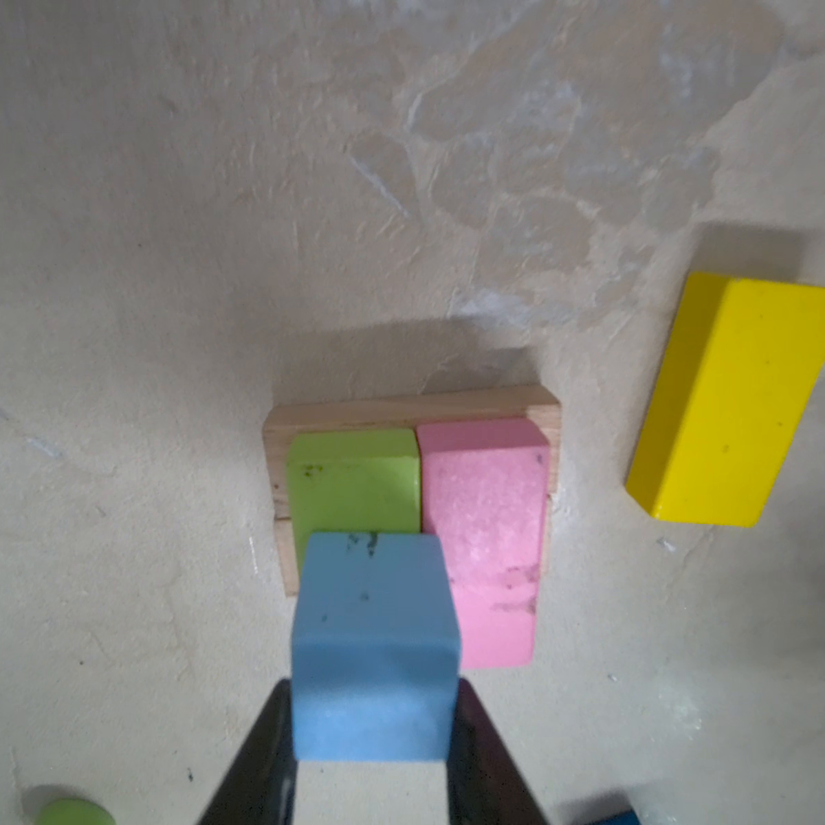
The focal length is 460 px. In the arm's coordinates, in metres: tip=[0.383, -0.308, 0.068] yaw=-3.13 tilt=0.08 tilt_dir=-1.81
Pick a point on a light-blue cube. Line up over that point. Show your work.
Light-blue cube: at (374, 685)
Where the gripper would land: (369, 665)
Offset right in the image ~ 0.000 m
Offset up in the image ~ 0.009 m, ignoring height (the point only appears below the landing spot because of the viewpoint)
Image right, in the arm's axes = (cos(yaw), sin(yaw)) = (cos(-3.13), sin(-3.13)) = (-1.000, -0.012)
Image up, in the arm's axes = (-sin(yaw), cos(yaw)) = (0.012, -1.000)
Move = offset right * image right + offset up * image up = 0.000 * (-1.000, -0.012) + 0.009 * (0.012, -1.000) = (0.000, -0.009) m
Goal = tip + move = (0.383, -0.308) + (0.000, -0.009) = (0.383, -0.317) m
Distance to move = sqrt(0.000**2 + (-0.009)**2) = 0.009 m
Lined up to begin with (within 0.02 m)? 0.009 < 0.02, so yes
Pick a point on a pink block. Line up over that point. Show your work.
Pink block: at (484, 459)
Where the gripper would land: (369, 665)
Offset right in the image ~ 0.025 m
Offset up in the image ~ 0.033 m
Image right, in the arm's axes = (cos(yaw), sin(yaw)) = (cos(-3.13), sin(-3.13)) = (-1.000, -0.012)
Image up, in the arm's axes = (-sin(yaw), cos(yaw)) = (0.012, -1.000)
Move = offset right * image right + offset up * image up = 0.025 * (-1.000, -0.012) + 0.033 * (0.012, -1.000) = (-0.025, -0.033) m
Goal = tip + move = (0.383, -0.308) + (-0.025, -0.033) = (0.358, -0.341) m
Distance to move = sqrt((-0.025)**2 + (-0.033)**2) = 0.041 m
Lined up to begin with (within 0.02 m)? 0.041 >= 0.02, so no
